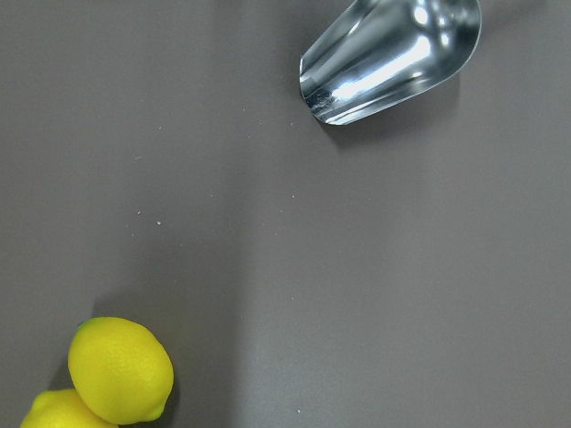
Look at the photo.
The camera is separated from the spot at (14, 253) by 15 inches.
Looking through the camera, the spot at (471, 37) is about 13 inches away.
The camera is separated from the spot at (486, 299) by 14 inches.
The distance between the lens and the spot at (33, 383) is 14 inches.
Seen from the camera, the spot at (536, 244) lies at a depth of 14 inches.
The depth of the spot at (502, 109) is 14 inches.
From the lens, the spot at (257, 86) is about 15 inches away.
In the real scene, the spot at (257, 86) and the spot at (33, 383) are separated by 13 inches, point to point.
